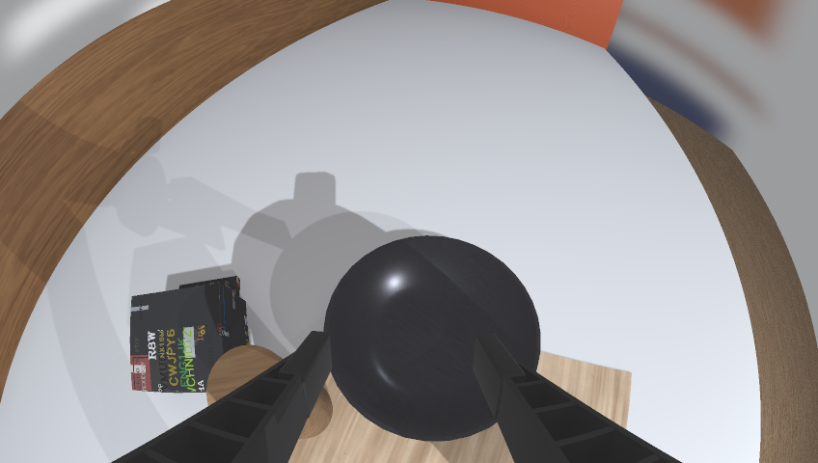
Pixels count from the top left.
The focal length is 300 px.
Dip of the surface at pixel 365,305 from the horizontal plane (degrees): 45
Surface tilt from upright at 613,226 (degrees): 90
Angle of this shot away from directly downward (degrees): 37
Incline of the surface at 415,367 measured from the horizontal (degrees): 0
